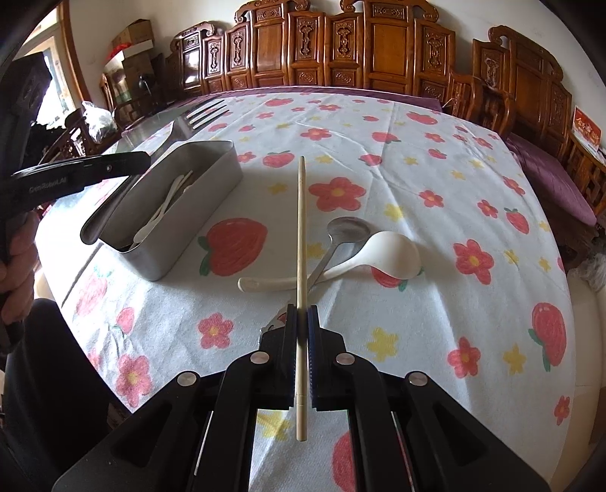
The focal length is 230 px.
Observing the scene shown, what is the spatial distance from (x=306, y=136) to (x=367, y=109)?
0.728 feet

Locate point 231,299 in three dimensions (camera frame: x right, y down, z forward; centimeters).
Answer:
(-6.4, 4.0, 20.3)

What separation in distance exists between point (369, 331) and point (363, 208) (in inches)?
5.57

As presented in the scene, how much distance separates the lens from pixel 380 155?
0.326m

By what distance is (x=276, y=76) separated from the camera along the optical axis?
1.104 metres

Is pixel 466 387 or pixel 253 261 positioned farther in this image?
pixel 253 261

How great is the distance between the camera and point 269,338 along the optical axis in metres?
0.094

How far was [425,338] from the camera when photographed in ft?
0.537

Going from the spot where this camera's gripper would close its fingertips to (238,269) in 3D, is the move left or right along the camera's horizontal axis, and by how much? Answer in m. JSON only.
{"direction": "left", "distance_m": 0.063}

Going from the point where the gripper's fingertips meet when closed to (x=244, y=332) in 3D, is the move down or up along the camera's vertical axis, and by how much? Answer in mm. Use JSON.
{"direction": "down", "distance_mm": 28}

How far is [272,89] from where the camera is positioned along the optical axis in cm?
106.4

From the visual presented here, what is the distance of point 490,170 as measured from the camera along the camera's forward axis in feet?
0.983

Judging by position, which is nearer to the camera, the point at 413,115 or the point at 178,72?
the point at 413,115

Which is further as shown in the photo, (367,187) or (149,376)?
(367,187)

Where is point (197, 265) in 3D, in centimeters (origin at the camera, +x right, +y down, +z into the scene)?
(-11.0, 1.1, 23.1)

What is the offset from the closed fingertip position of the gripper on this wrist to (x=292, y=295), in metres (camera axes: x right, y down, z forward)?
(-0.009, -0.002, 0.072)

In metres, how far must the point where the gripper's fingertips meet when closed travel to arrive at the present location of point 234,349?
0.083

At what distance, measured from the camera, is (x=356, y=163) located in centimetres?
31.6

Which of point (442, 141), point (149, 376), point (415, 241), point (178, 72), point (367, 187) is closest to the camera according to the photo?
point (149, 376)

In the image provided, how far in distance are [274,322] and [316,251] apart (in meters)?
0.080

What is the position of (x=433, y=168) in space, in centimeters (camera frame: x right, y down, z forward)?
(20.5, -13.5, 30.1)

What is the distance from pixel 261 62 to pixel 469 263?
1.537 meters

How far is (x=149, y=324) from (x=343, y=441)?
0.672 ft

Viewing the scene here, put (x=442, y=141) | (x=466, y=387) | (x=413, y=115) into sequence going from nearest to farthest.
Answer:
(x=466, y=387) → (x=442, y=141) → (x=413, y=115)

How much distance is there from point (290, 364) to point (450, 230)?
0.237 m

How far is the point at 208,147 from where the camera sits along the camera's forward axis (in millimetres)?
309

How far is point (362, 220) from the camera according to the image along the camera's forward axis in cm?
24.5
